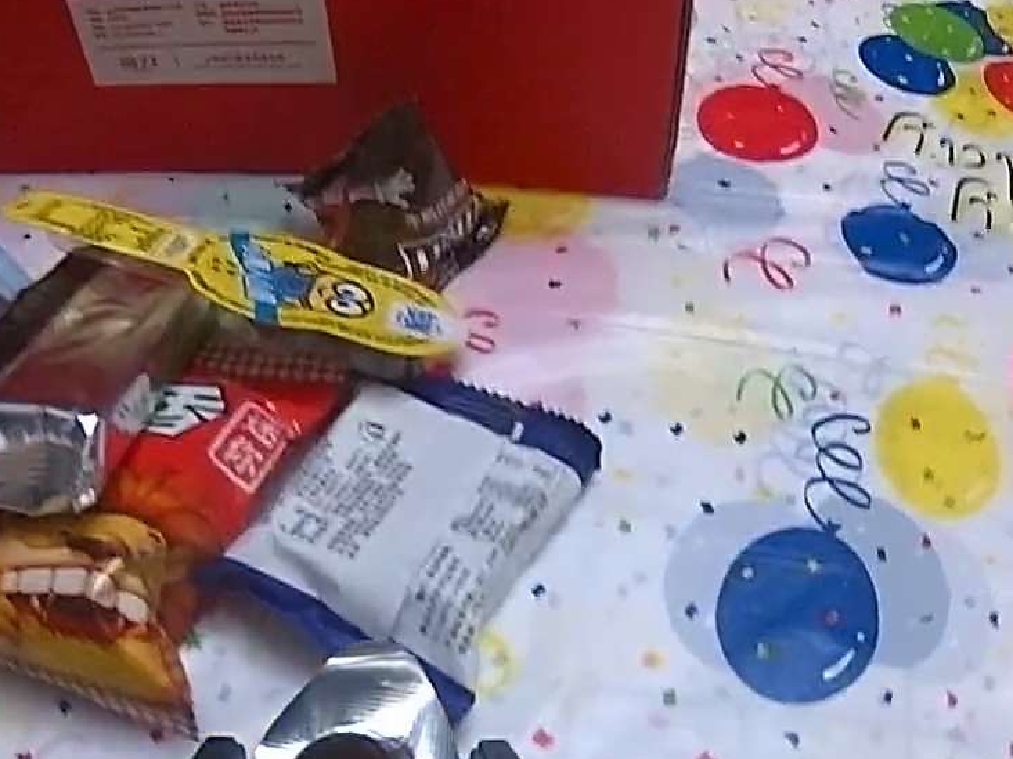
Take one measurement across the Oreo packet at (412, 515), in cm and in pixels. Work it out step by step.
Physical span ≈ 5.6 cm
Opposite edges: (305, 458), (522, 575)
Span in pixels = √((522 - 305)² + (575 - 458)²) = 247 px
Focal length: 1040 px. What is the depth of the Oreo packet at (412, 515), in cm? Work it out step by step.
Distance = focal length · physical span / span in pixels = 1040 · 5.6 / 247 = 23.6 cm
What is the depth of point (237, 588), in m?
0.22
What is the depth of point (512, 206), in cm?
30.2
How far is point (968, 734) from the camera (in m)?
0.20
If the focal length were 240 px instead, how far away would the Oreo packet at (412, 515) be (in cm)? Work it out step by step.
Distance = focal length · physical span / span in pixels = 240 · 5.6 / 247 = 5.4 cm
